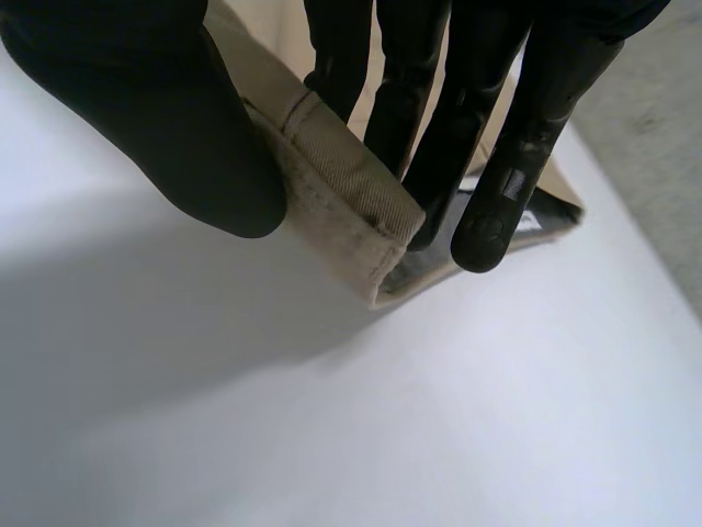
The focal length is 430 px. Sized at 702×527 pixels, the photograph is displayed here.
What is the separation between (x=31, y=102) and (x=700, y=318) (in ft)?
2.42

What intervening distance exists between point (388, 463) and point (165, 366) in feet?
0.31

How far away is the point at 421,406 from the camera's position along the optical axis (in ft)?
0.64

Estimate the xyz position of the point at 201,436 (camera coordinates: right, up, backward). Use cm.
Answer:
(-4.6, -5.6, -13.6)

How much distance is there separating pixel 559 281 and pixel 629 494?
0.15 m

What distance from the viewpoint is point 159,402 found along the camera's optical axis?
13.3 cm

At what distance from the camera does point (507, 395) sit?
0.773 ft

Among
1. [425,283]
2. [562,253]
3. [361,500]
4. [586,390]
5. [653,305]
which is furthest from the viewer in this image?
[653,305]

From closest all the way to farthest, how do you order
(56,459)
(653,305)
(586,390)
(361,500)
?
(56,459) → (361,500) → (586,390) → (653,305)

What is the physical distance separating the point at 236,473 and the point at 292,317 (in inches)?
2.37

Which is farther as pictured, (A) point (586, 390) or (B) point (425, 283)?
(A) point (586, 390)

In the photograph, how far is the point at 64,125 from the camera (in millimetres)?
155

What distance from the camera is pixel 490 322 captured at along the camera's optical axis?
0.26 meters

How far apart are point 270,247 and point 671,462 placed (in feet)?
1.15

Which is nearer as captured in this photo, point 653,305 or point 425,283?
point 425,283

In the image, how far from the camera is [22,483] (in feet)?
0.36

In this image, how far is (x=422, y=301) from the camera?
229mm

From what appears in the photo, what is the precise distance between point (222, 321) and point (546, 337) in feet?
0.74

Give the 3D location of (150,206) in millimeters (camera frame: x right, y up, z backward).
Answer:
(-73, 20, -161)

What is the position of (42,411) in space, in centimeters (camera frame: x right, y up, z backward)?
(-8.3, -4.1, -11.6)

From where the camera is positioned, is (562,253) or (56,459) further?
(562,253)

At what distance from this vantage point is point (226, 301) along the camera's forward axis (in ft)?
0.53

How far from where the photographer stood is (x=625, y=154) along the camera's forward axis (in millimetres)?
586
